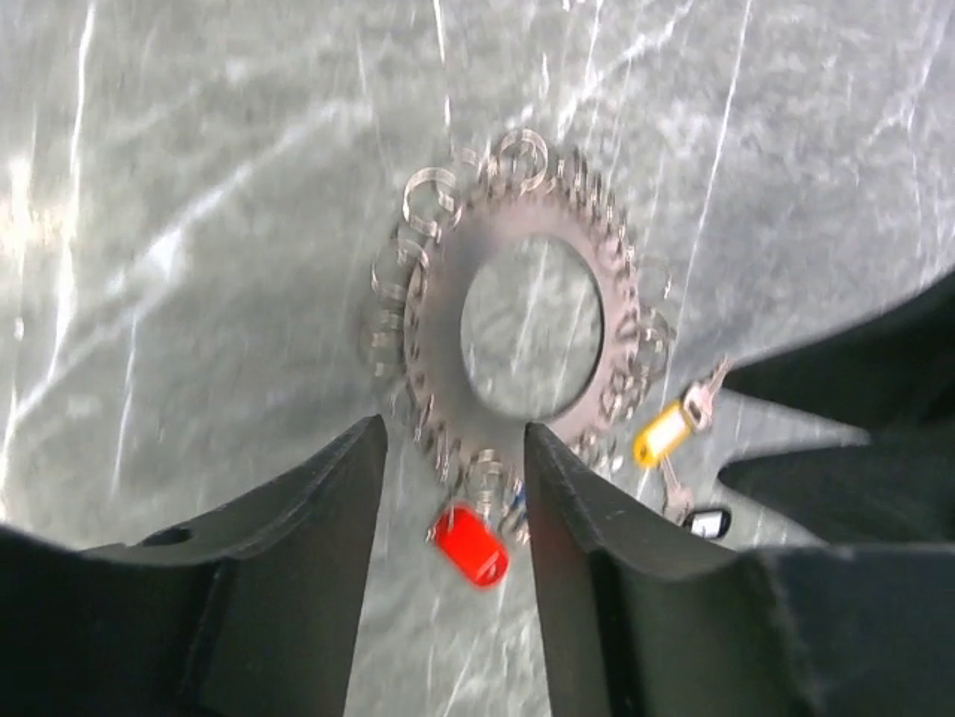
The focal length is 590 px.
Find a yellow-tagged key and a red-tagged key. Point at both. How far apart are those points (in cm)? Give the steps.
Yellow-tagged key: pixel (667, 429), depth ≈ 33.1 cm
Red-tagged key: pixel (463, 537), depth ≈ 26.3 cm
Offset in the image plane ≈ 12.2 cm
Depth offset = 33.1 − 26.3 = 6.8 cm
Total distance = √(offset in the image plane² + depth offset²) = √(12.2² + 6.8²) = 14.0 cm
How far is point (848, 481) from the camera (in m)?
0.19
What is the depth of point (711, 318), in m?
0.34
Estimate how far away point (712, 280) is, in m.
0.34
